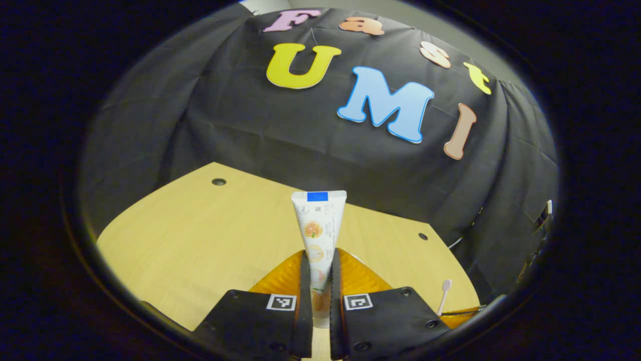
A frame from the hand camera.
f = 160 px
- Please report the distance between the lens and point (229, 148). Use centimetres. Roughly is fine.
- 66 cm.
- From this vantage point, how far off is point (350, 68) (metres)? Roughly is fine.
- 0.47 m.
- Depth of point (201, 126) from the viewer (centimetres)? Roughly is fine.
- 62 cm.
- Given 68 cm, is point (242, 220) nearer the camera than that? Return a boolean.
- True
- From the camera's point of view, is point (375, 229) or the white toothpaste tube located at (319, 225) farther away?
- Point (375, 229).
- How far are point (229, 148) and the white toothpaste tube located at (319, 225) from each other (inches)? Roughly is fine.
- 29 in.
